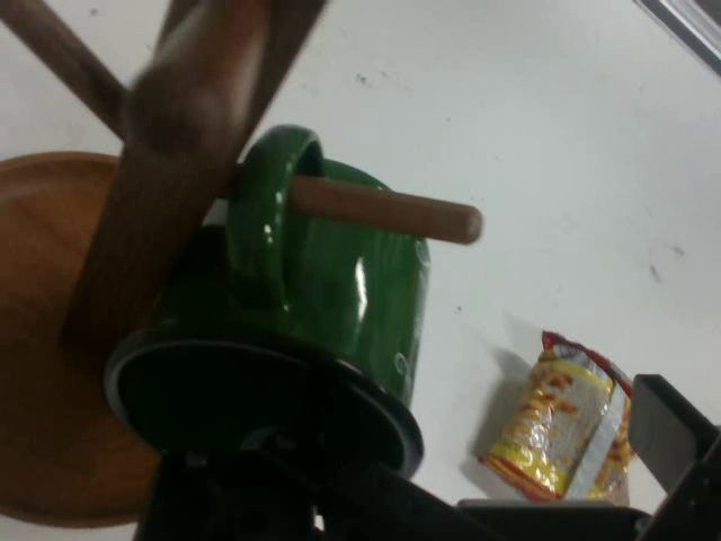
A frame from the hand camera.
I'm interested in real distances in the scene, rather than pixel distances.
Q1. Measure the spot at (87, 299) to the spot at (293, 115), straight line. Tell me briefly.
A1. Somewhere around 18.7 cm.

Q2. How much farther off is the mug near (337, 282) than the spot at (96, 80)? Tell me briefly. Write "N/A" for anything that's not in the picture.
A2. I'd say 2.8 cm.

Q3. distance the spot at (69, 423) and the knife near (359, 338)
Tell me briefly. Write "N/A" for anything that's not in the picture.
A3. N/A

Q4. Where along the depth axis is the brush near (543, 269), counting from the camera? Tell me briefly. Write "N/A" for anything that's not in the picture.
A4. N/A

